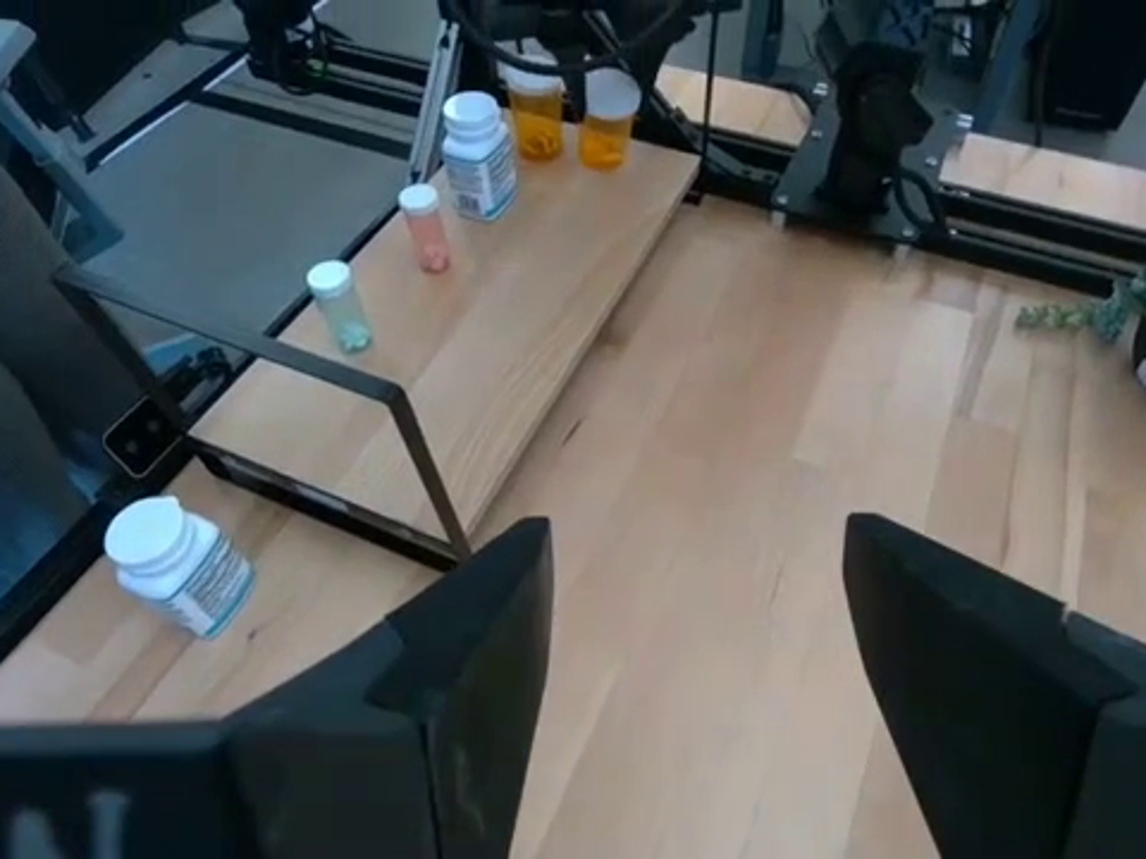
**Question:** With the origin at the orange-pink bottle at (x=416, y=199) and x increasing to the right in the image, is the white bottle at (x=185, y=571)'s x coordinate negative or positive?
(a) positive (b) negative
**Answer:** b

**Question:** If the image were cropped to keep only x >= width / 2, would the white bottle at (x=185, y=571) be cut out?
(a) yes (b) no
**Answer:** a

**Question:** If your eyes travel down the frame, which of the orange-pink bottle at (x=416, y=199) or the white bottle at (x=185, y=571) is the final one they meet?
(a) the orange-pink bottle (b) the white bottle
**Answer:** b

